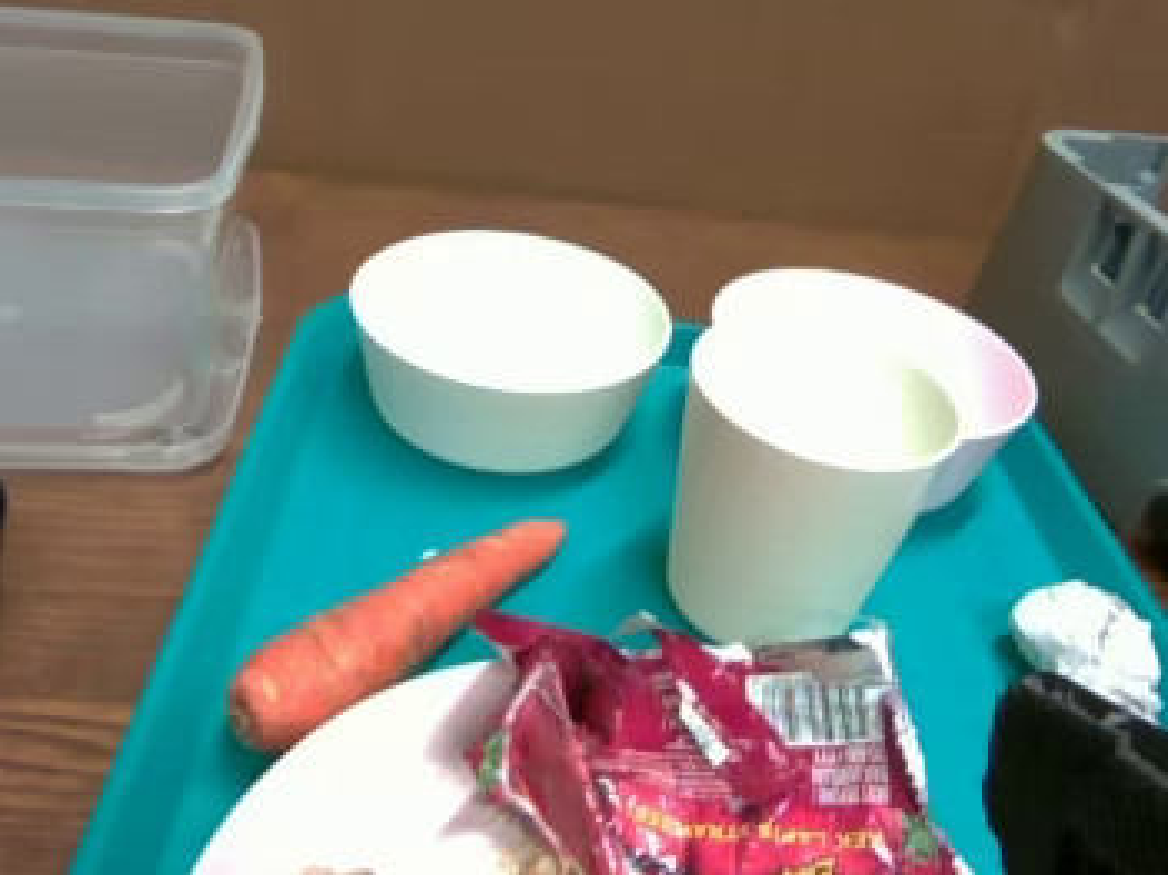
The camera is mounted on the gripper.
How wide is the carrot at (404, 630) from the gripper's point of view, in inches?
Around 0.9 in, I'd say.
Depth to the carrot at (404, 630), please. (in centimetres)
Depth: 28.9 cm.
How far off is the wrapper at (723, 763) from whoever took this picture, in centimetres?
I'd estimate 25.8 cm.
